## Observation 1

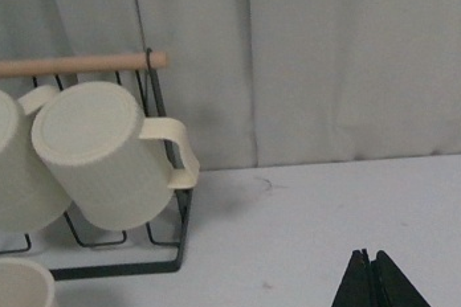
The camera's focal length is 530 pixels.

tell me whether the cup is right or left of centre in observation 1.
Left.
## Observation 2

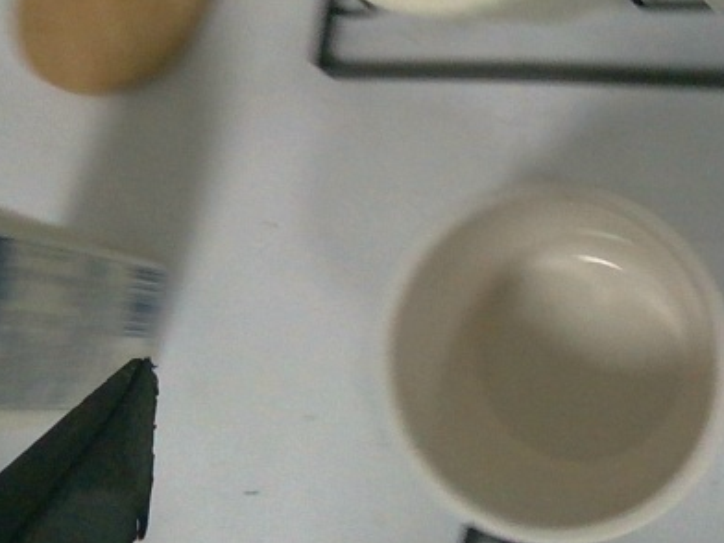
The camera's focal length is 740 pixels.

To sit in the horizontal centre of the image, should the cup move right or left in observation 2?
Left.
